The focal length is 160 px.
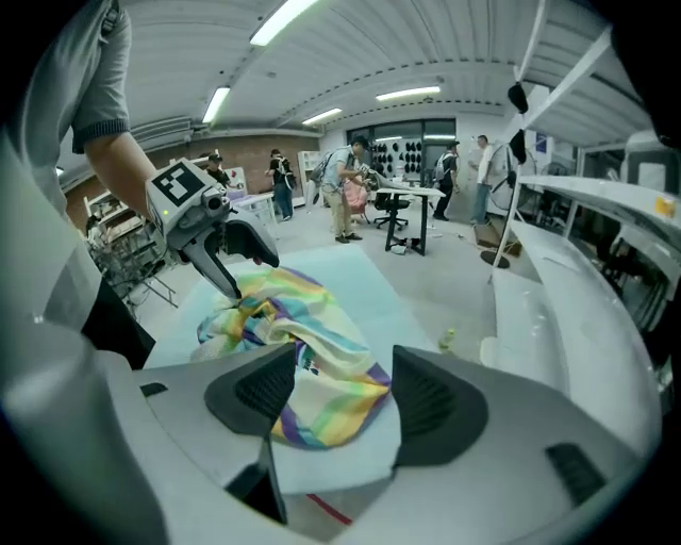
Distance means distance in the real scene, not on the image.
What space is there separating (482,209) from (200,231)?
4.434 m

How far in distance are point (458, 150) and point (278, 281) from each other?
4.641 metres

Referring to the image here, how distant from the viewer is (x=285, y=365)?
0.077 m

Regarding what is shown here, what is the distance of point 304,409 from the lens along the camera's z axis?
154mm

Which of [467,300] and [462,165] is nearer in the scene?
[467,300]

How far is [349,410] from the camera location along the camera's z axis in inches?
6.12

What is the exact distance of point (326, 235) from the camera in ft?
8.774

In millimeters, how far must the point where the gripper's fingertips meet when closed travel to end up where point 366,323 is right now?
212

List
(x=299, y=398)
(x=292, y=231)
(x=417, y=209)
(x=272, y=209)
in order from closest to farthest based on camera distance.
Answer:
(x=299, y=398) < (x=272, y=209) < (x=292, y=231) < (x=417, y=209)

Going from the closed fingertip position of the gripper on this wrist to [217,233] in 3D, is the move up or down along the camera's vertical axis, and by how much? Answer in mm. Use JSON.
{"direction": "up", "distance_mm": 103}

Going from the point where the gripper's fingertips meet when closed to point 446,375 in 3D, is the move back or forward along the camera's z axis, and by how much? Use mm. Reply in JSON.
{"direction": "back", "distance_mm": 55}

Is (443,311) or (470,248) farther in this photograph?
(470,248)

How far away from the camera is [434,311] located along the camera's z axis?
1.104 metres

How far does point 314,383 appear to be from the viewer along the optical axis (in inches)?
7.06

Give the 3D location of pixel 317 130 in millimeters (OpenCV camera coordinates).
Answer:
(-845, -4599, 4349)

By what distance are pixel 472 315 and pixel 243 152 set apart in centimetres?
541.7

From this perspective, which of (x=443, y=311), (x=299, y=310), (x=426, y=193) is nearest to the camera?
(x=299, y=310)

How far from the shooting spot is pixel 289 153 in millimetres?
4248

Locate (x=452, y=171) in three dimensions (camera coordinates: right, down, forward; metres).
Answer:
(2.311, -2.029, 2.688)

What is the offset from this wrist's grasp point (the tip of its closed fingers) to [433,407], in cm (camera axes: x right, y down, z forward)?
(4.7, 0.9, -5.4)

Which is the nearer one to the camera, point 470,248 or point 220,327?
point 220,327

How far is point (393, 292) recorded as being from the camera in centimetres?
37.1

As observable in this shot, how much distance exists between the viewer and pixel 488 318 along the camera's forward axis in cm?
94.7

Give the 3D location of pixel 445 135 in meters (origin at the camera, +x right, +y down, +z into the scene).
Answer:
(2.639, -3.420, 3.004)

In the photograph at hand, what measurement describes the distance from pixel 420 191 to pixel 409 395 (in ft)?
6.307

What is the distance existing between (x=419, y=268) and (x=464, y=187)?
3.095 metres

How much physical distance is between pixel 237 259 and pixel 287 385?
2570mm
